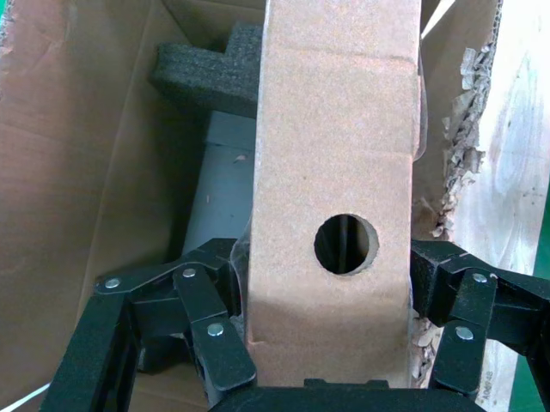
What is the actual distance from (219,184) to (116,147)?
0.151 m

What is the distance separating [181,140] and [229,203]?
96mm

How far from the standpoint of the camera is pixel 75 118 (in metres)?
0.301

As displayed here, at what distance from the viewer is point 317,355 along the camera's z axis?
11.4cm

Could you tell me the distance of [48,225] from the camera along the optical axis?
0.299m

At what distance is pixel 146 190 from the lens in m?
0.421

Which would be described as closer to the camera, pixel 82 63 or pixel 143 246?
pixel 82 63

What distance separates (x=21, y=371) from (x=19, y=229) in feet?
0.383

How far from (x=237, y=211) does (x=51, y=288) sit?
22.2 cm

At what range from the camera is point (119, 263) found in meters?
0.403

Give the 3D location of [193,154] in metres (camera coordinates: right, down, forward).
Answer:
(-0.105, -0.068, 0.501)

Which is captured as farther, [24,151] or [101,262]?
[101,262]

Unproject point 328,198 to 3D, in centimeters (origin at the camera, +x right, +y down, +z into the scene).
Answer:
(1.7, -0.2, 11.4)

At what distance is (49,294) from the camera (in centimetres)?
31.5

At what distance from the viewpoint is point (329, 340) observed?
0.114m

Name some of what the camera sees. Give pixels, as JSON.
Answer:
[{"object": "box", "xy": [335, 129]}]

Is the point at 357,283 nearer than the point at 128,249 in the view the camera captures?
Yes

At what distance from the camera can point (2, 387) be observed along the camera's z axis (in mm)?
289
